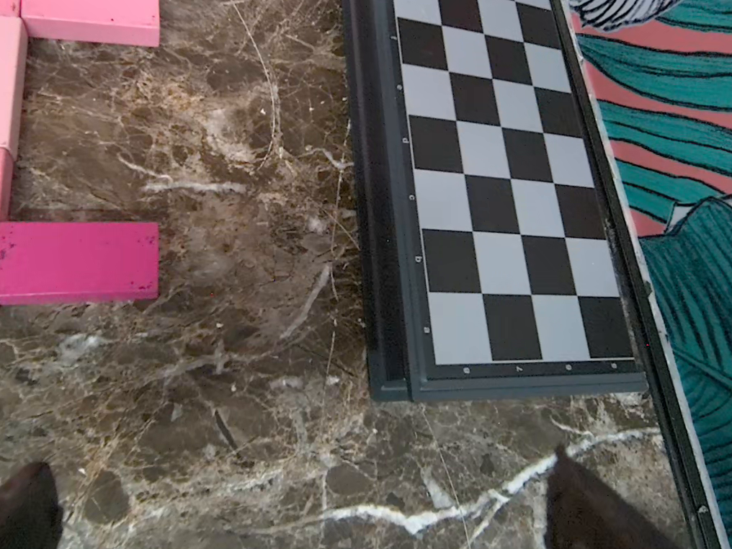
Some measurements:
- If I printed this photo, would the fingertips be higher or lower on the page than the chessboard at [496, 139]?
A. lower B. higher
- A. lower
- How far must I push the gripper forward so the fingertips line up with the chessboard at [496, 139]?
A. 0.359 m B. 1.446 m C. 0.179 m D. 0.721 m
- C. 0.179 m
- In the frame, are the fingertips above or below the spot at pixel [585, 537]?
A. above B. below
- A. above
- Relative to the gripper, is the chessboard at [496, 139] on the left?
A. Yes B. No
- B. No
